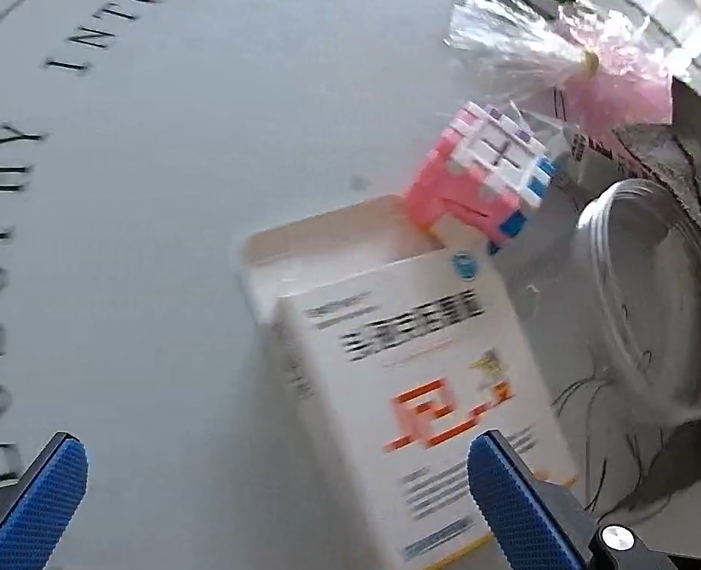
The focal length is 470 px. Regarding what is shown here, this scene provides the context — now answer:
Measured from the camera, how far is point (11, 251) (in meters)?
0.137

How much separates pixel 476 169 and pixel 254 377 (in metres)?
0.101

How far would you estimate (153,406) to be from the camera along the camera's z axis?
13.2cm

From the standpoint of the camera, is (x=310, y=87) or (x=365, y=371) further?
(x=310, y=87)

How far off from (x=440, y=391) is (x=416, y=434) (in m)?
0.015

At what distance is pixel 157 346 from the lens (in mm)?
140

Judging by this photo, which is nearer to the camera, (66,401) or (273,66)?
(66,401)

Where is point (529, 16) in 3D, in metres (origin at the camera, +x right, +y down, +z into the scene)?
(0.098, -0.139, 0.205)

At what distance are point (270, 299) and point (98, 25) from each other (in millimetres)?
172

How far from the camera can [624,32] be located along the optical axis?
0.635ft

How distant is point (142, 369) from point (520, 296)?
0.144m

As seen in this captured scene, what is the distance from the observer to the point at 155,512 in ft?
0.395

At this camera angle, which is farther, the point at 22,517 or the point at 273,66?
the point at 273,66

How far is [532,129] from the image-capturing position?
20.0 cm

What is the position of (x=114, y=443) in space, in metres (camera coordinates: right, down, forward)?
(-0.071, 0.048, 0.125)

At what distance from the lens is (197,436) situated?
0.133 m

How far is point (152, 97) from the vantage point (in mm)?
177
